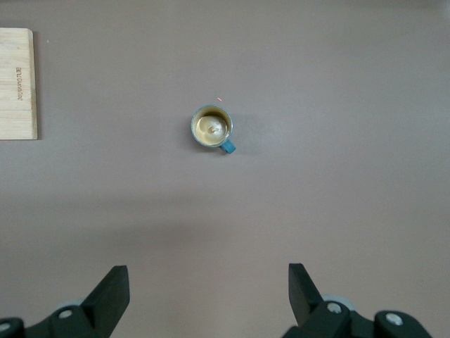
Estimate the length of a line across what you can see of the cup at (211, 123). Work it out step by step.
Real size ≈ 9.1 cm
Opposite edges: (209, 104), (214, 147)
Size in pixels = √((214 − 209)² + (147 − 104)²) = 43 px
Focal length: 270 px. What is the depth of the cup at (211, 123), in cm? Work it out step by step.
Depth = focal length × real size ÷ size in pixels = 270 × 9.1 ÷ 43 = 57.1 cm
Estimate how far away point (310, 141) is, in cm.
63.9
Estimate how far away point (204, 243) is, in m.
0.641
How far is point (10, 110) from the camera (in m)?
0.593
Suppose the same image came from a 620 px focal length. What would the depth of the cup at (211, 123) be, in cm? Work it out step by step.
Depth = focal length × real size ÷ size in pixels = 620 × 9.1 ÷ 43 = 131.2 cm
